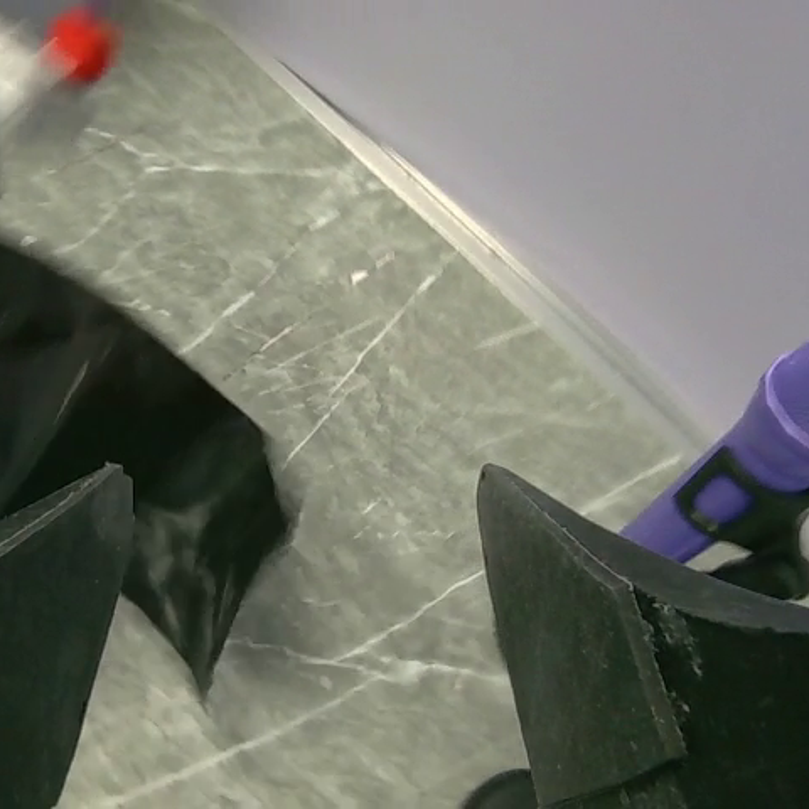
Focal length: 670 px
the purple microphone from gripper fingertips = 21.4 cm.
